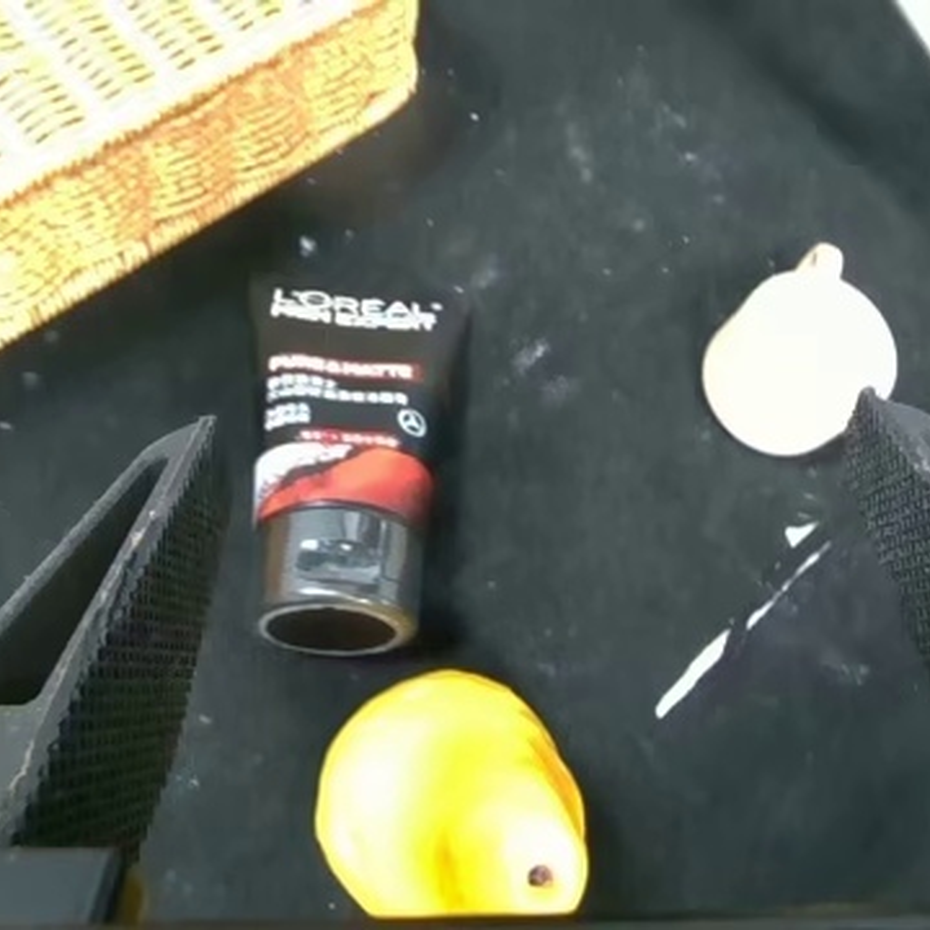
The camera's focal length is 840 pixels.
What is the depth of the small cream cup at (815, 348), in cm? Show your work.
Physical size ≈ 6.4 cm
Opposite edges: (715, 418), (874, 307)
Size in the image = √((874 - 715)² + (418 - 307)²) = 194 px
Distance = focal length · physical size / size in the image = 840 · 6.4 / 194 = 27.7 cm
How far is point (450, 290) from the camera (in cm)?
30.3
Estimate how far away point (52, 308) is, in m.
0.273
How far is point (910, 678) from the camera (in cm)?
28.5
